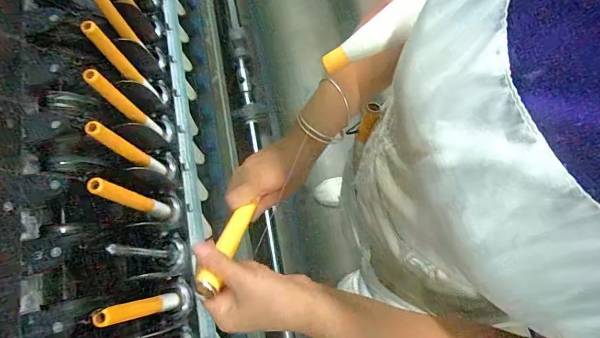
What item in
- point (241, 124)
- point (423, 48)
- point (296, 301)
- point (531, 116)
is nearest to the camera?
point (531, 116)

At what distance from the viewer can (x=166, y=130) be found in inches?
25.01

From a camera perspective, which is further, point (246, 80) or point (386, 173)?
point (246, 80)

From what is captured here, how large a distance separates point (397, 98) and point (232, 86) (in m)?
1.11

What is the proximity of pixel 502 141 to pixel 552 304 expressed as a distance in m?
0.09

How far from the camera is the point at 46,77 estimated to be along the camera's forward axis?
44.6 cm

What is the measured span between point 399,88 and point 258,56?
1.19 meters

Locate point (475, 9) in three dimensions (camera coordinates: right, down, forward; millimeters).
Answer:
(101, -91, 209)

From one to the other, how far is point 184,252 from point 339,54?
0.42 meters

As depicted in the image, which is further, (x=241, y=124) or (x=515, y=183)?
(x=241, y=124)

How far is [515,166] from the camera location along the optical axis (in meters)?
0.20

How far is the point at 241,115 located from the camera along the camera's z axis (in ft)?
4.28

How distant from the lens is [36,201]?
39.5 centimetres

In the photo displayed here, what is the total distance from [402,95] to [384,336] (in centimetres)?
21.4

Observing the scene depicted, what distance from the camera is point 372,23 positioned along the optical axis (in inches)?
12.35

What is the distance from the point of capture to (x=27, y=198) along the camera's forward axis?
0.39 meters

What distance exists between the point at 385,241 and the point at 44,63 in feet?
1.54

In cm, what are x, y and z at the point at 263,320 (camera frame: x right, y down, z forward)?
(-3.3, 13.7, 32.9)

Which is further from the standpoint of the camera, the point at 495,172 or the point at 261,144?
the point at 261,144

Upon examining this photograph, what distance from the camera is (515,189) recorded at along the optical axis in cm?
19.7

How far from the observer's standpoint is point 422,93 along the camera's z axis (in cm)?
24.6

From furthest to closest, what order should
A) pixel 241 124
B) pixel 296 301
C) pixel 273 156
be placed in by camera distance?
pixel 241 124
pixel 273 156
pixel 296 301

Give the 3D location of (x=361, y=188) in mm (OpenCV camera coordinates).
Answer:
(81, 25, 477)
